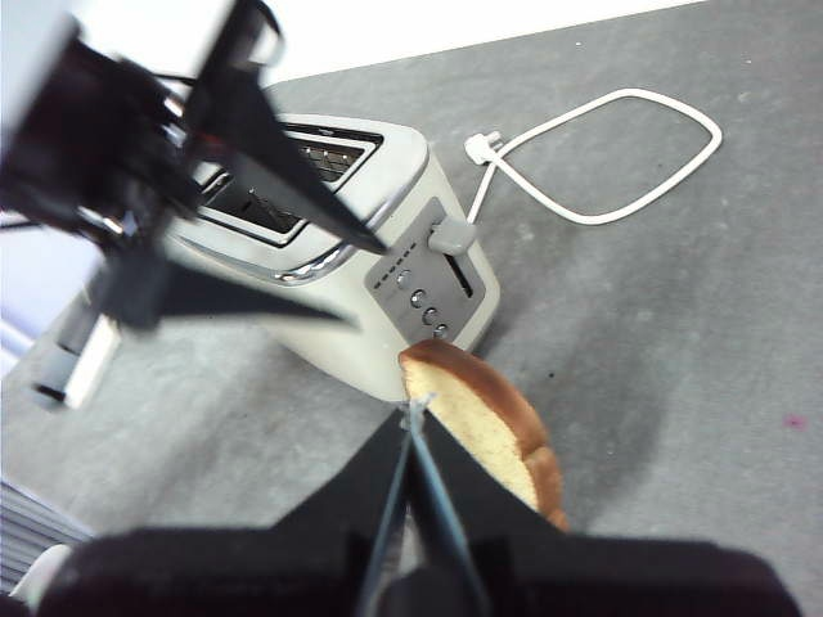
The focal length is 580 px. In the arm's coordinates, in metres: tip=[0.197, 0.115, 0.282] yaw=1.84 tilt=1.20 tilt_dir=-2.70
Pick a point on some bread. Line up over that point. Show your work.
Bread: at (479, 405)
Going straight down, the gripper lands: below the picture
Offset right in the picture ~ -0.027 m
Offset up in the picture ~ 0.105 m
Picture right, in the arm's axes = (cos(yaw), sin(yaw)) = (cos(1.84), sin(1.84)) = (-0.266, 0.964)
Picture up, in the arm's axes = (-sin(yaw), cos(yaw)) = (-0.964, -0.266)
Move = offset right * picture right + offset up * picture up = -0.027 * (-0.266, 0.964) + 0.105 * (-0.964, -0.266) = (-0.094, -0.054) m
Goal = tip + move = (0.197, 0.115) + (-0.094, -0.054) = (0.103, 0.061) m
Distance to move = sqrt((-0.094)**2 + (-0.054)**2) = 0.108 m
Lined up already (within 0.02 m)? 0.108 >= 0.02, so no
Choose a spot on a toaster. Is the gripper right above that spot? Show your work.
Toaster: at (404, 296)
Going straight down, the gripper lands: below the picture
Offset right in the picture ~ -0.075 m
Offset up in the picture ~ 0.214 m
Picture right, in the arm's axes = (cos(yaw), sin(yaw)) = (cos(1.84), sin(1.84)) = (-0.266, 0.964)
Picture up, in the arm's axes = (-sin(yaw), cos(yaw)) = (-0.964, -0.266)
Move = offset right * picture right + offset up * picture up = -0.075 * (-0.266, 0.964) + 0.214 * (-0.964, -0.266) = (-0.186, -0.129) m
Goal = tip + move = (0.197, 0.115) + (-0.186, -0.129) = (0.011, -0.014) m
Distance to move = sqrt((-0.186)**2 + (-0.129)**2) = 0.226 m
Lined up (within 0.02 m)? 0.226 >= 0.02, so no
